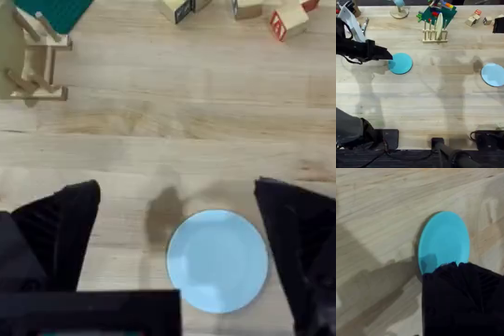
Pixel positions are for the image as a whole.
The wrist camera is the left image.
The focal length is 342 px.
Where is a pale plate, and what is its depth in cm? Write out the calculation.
Pixel: (220, 260)
Edge pixels: (218, 210), (218, 312)
Apparent span = 312 - 210 = 102 px
Actual span ≈ 11.4 cm
Distance = focal length * actual span / apparent span = 342 * 11.4 / 102 = 38.2 cm
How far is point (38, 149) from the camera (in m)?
0.426
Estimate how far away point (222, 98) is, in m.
0.425
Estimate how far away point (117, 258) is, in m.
0.402
